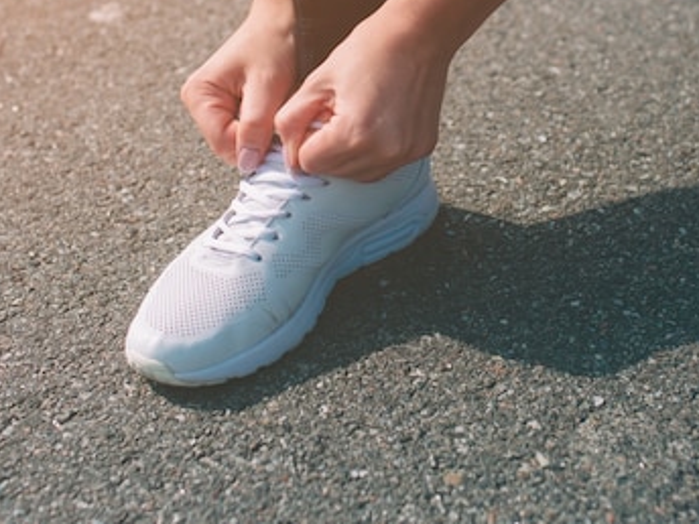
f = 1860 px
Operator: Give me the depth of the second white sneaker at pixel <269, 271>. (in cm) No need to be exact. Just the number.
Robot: 112
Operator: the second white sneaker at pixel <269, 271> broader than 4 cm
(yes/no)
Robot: Yes.
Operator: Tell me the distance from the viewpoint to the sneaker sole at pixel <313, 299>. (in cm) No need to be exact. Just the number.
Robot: 114
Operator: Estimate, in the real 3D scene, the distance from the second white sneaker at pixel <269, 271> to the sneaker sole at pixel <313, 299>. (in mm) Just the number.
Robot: 38
